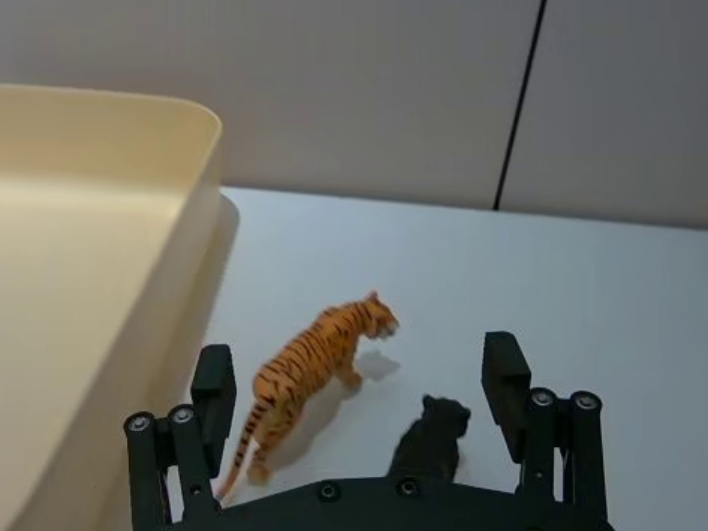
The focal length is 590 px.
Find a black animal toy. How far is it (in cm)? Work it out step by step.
Position in the image: (431, 439)
Endpoints: (403, 434), (458, 448)
Apparent size = sqrt((458 - 403)**2 + (448 - 434)**2) = 57 px
True size ~ 2.8 cm
Depth = focal length * true size / apparent size = 590 * 2.8 / 57 = 29.0 cm
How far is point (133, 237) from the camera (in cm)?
41.8
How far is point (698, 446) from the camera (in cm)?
30.7
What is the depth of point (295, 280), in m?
0.397
